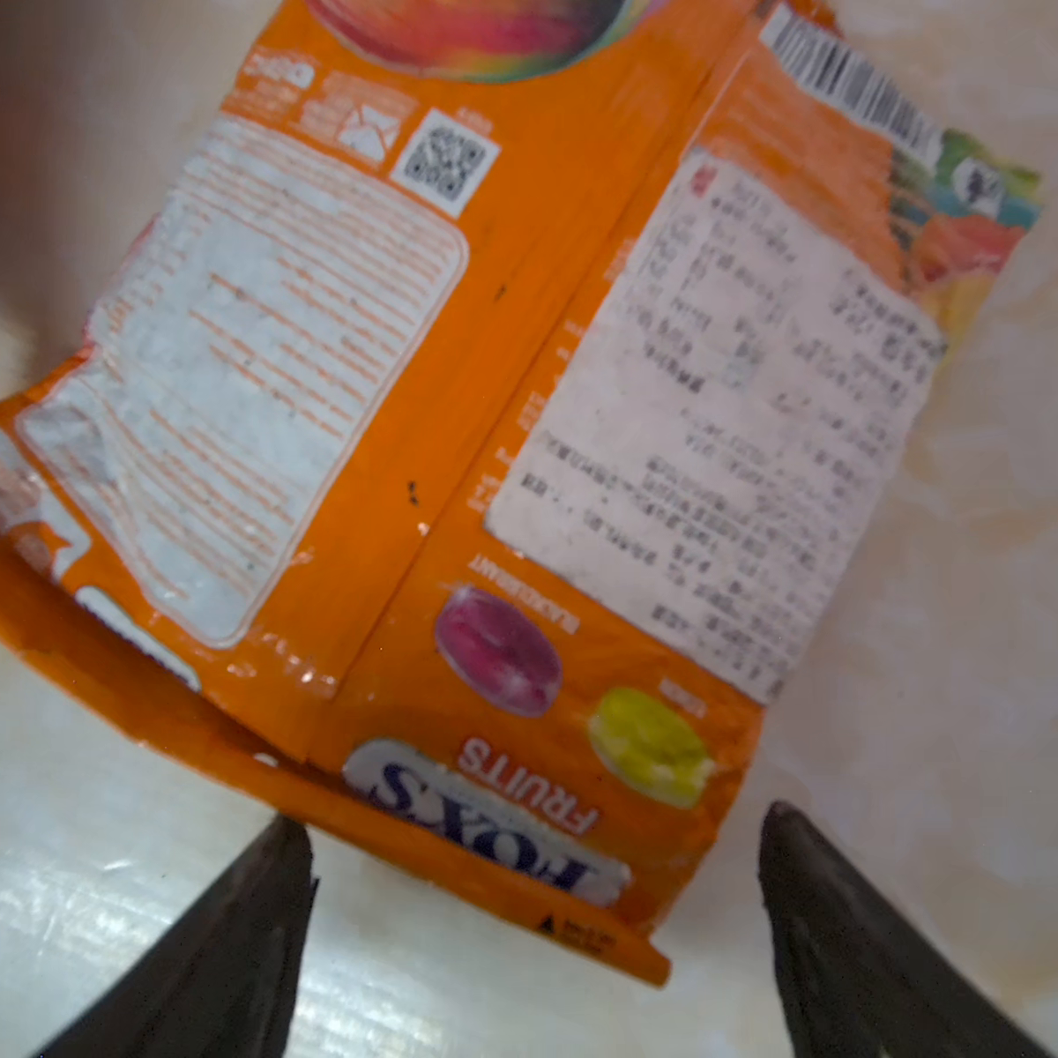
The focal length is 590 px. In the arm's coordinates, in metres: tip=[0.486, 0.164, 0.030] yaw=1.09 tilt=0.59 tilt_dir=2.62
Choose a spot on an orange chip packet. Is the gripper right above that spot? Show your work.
Orange chip packet: at (453, 457)
Spot straight below the gripper: (524, 839)
Offset right in the picture ≈ -0.010 m
Offset up in the picture ≈ 0.054 m
Picture right, in the arm's axes = (cos(yaw), sin(yaw)) = (cos(1.09), sin(1.09)) = (0.462, 0.887)
Picture up, in the arm's axes = (-sin(yaw), cos(yaw)) = (-0.887, 0.462)
Move = offset right × picture right + offset up × picture up = -0.010 × (0.462, 0.887) + 0.054 × (-0.887, 0.462) = (-0.053, 0.016) m
Target = tip + move = (0.486, 0.164) + (-0.053, 0.016) = (0.433, 0.180) m
Length of the move = √((-0.053)² + 0.016²) = 0.055 m
Lined up (within 0.02 m)? 0.055 ≥ 0.02, so no
